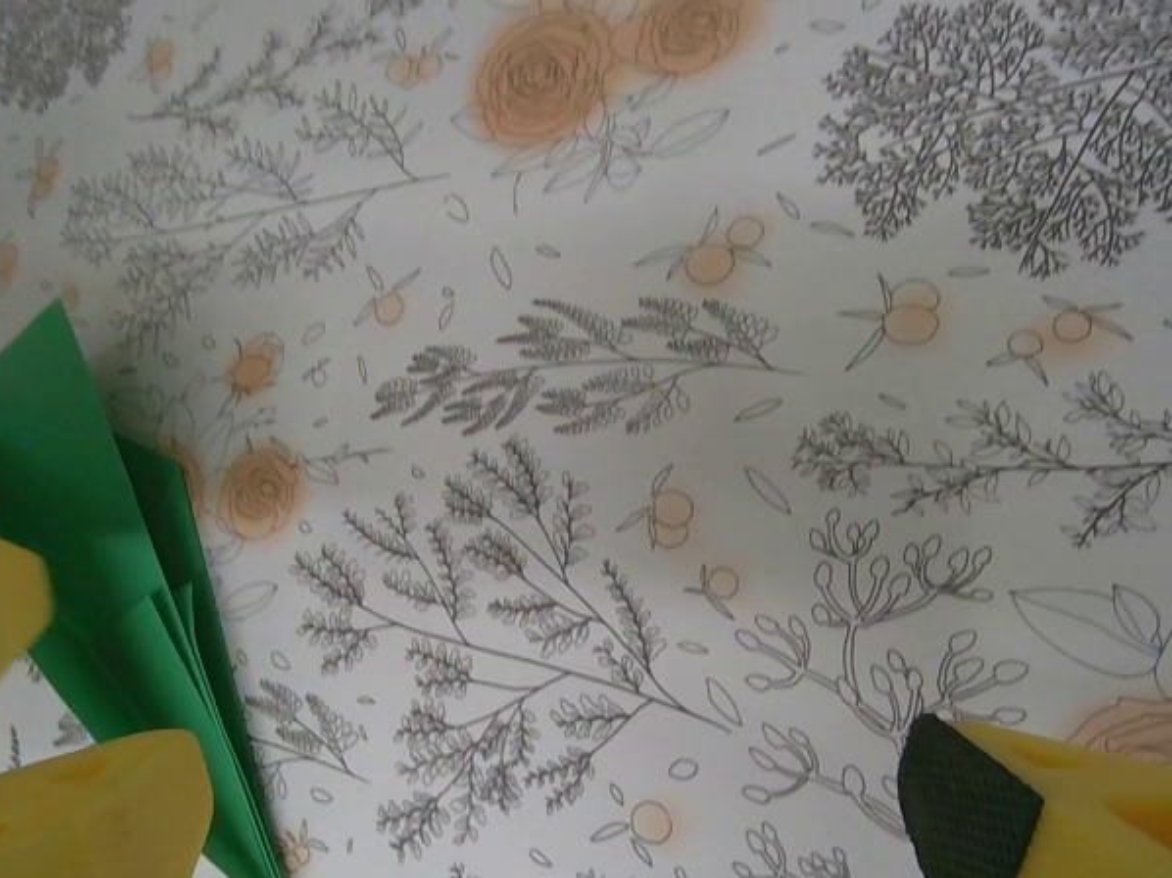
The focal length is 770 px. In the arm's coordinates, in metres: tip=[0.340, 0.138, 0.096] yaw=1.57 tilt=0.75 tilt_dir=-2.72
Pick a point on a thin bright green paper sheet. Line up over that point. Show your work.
Thin bright green paper sheet: pixel (28, 465)
Spot straight below the gripper: (691, 709)
Offset right in the picture ≈ -0.194 m
Offset up in the picture ≈ 0.070 m
Picture right, in the arm's axes = (cos(yaw), sin(yaw)) = (cos(1.57), sin(1.57)) = (0.001, 1.000)
Picture up, in the arm's axes = (-sin(yaw), cos(yaw)) = (-1.000, 0.001)
Move = offset right × picture right + offset up × picture up = -0.194 × (0.001, 1.000) + 0.070 × (-1.000, 0.001) = (-0.070, -0.194) m
Target = tip + move = (0.340, 0.138) + (-0.070, -0.194) = (0.270, -0.056) m
Distance to move = √((-0.070)² + (-0.194)²) = 0.206 m
Lined up to begin with (within 0.02 m)? 0.206 ≥ 0.02, so no
